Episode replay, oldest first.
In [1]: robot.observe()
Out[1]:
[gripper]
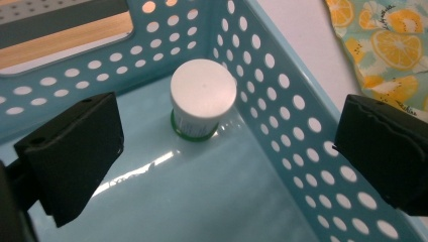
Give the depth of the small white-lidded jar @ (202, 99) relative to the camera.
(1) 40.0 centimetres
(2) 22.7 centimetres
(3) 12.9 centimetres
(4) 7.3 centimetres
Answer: (3)
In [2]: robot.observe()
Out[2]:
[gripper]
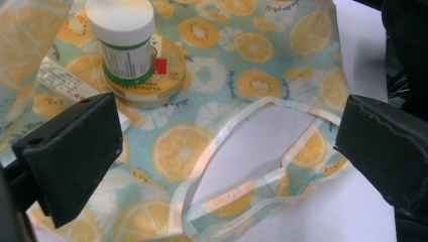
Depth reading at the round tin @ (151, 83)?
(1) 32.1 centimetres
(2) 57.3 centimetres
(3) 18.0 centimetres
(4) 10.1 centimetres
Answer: (3)
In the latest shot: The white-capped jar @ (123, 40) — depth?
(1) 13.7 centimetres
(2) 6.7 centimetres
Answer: (1)
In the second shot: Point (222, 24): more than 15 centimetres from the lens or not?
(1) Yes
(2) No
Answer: (1)
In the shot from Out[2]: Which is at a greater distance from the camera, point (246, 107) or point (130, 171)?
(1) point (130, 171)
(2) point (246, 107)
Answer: (2)
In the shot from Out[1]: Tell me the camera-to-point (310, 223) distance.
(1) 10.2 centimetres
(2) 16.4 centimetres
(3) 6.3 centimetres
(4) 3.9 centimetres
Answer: (2)
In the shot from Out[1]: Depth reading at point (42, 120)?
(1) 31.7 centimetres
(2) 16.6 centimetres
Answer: (2)
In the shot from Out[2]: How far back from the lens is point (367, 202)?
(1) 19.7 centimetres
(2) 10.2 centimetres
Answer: (1)
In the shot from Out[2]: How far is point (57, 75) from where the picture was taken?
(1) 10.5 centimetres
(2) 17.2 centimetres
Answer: (2)
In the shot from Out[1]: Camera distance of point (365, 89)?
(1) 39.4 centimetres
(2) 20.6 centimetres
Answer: (2)
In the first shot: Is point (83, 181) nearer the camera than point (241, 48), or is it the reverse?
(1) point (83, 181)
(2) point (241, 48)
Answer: (1)
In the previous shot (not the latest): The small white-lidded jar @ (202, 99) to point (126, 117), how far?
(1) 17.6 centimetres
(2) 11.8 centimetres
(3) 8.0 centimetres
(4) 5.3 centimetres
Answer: (3)
